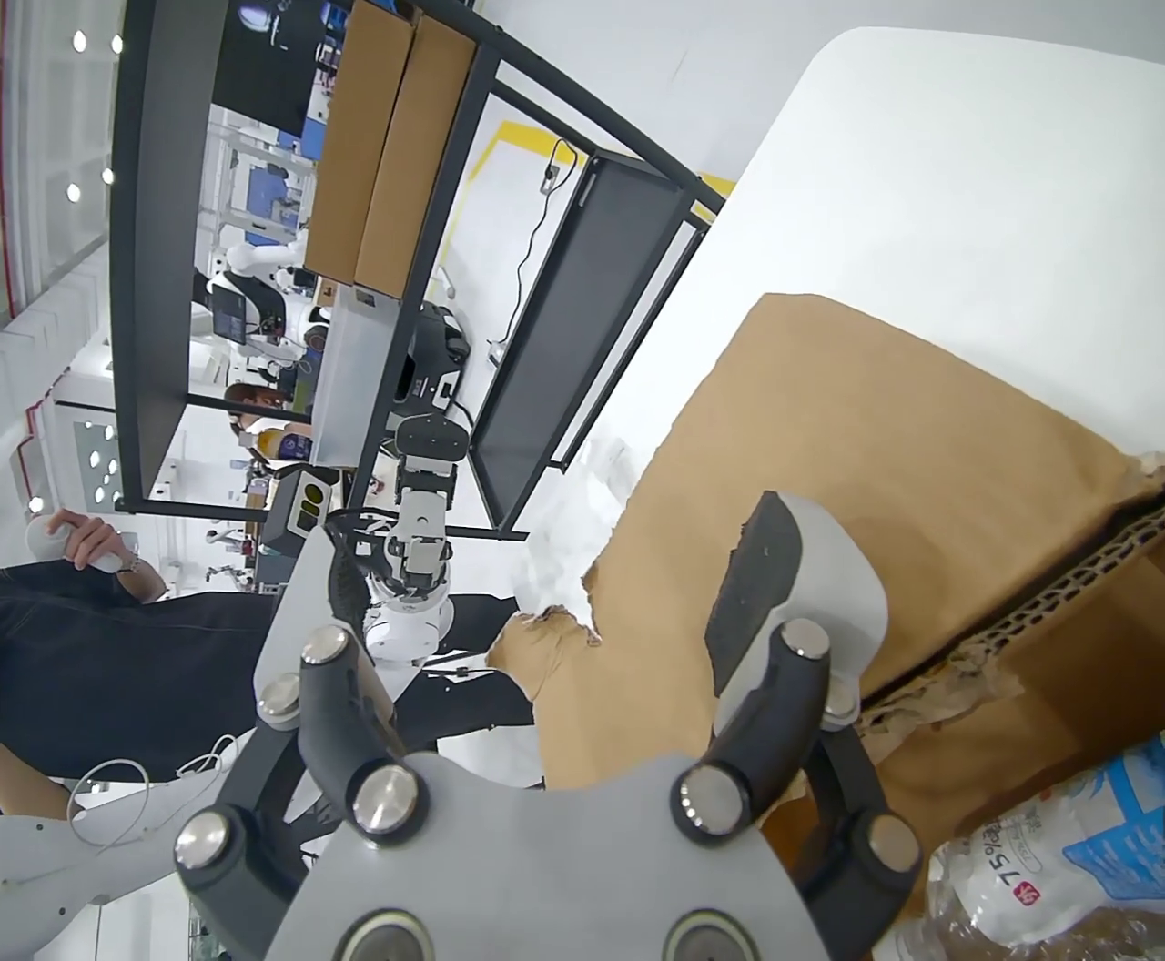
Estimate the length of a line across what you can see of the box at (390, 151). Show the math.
True size ≈ 12.5 cm
Edge pixels: (325, 133), (437, 165)
Size in the image = sqrt((437 - 325)^2 + (165 - 133)^2) = 116 px
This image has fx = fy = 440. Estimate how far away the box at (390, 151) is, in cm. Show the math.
Depth = focal length * true size / size in the image = 440 * 12.5 / 116 = 47.4 cm
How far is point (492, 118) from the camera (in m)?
2.219
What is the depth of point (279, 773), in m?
0.069
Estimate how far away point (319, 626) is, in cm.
8.3
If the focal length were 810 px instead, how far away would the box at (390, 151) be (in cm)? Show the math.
Depth = focal length * true size / size in the image = 810 * 12.5 / 116 = 87.3 cm
